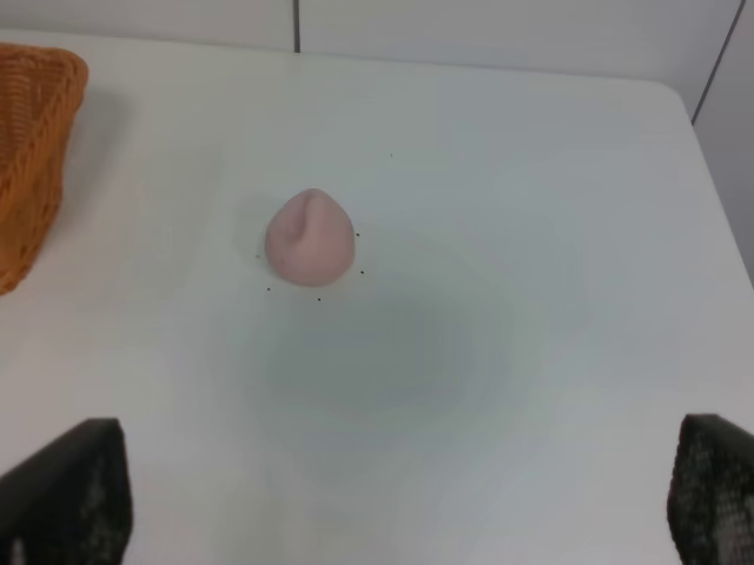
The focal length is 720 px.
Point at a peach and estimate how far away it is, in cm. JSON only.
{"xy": [310, 237], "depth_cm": 47.9}
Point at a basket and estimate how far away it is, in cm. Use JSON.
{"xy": [30, 153], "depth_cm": 45.0}
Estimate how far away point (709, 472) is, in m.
0.106
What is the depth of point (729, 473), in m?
0.100
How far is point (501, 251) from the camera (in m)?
0.527
